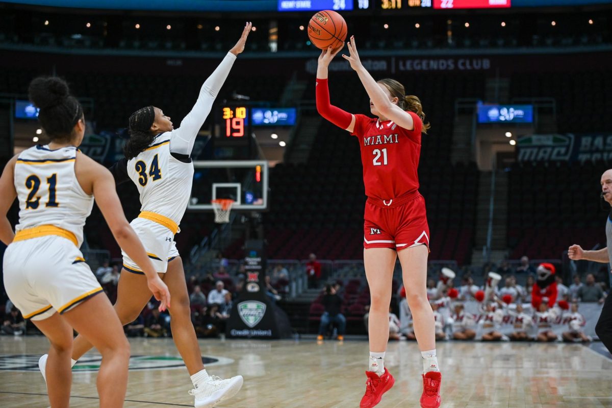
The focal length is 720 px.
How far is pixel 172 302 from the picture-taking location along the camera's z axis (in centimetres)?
465

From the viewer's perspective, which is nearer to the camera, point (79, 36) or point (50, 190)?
point (50, 190)

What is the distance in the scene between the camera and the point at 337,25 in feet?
16.1

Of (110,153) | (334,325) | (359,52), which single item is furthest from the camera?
(359,52)

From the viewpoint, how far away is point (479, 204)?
925 inches

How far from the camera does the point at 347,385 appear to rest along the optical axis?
266 inches

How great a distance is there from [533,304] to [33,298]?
42.8ft

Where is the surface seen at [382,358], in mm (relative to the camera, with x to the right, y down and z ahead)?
(510, 1034, 4801)

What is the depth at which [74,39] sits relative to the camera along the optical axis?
92.6 ft

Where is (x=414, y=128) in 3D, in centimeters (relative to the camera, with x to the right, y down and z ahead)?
(72, -50, 476)

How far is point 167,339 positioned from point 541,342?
7709mm

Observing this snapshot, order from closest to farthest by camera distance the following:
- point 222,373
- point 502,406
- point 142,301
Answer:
1. point 142,301
2. point 502,406
3. point 222,373

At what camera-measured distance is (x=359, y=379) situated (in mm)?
7289

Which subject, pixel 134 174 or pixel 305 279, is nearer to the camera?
pixel 134 174

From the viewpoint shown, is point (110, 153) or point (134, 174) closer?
point (134, 174)

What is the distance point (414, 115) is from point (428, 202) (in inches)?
674

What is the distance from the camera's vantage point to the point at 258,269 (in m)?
15.0

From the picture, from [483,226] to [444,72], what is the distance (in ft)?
27.5

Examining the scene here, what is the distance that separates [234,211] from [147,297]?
33.9 feet

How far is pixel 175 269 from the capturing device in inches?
185

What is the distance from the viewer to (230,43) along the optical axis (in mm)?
29797

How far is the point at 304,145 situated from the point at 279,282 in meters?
10.5

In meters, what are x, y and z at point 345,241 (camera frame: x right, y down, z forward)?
(1.11, 1.07, 20.38)
